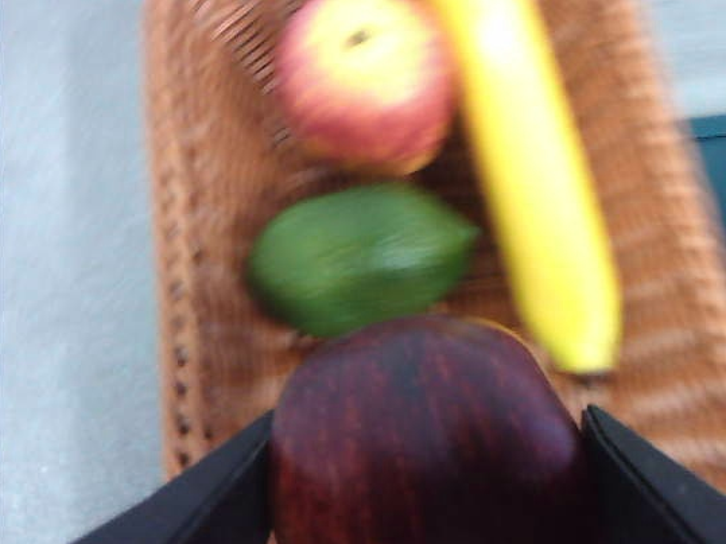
you're the gripper. is the basket at (197,225) less than 30 centimeters from your fingertips? Write 1 for yes and 0 for no.
1
you're the gripper. is the plum at (434,462) less than 8 centimeters from your fingertips? Write 1 for yes and 0 for no.
1
